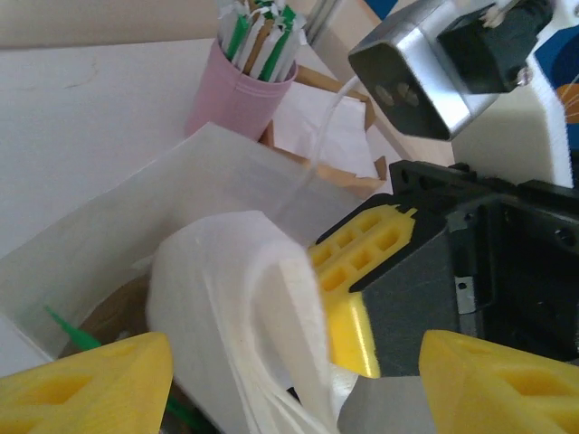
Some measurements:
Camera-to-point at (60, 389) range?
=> 0.071 m
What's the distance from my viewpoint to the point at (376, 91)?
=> 0.133 m
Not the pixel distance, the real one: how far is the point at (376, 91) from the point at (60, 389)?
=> 0.129 m
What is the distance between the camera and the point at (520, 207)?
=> 0.113 m
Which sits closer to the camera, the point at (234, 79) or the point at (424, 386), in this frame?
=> the point at (424, 386)
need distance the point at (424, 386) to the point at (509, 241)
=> 0.061 m
